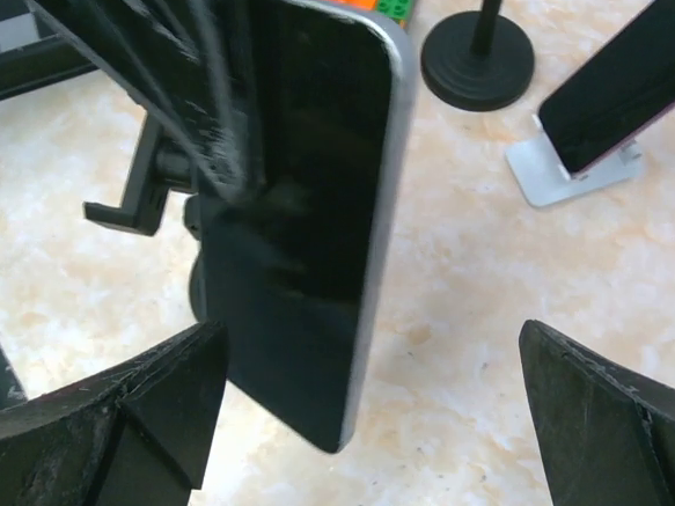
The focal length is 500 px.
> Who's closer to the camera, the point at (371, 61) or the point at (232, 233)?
point at (371, 61)
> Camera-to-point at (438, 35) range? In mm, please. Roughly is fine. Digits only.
490
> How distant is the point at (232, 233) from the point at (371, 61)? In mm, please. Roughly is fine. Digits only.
72
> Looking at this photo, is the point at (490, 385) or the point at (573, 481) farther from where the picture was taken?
point at (490, 385)
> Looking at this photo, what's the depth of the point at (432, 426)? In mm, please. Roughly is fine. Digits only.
379
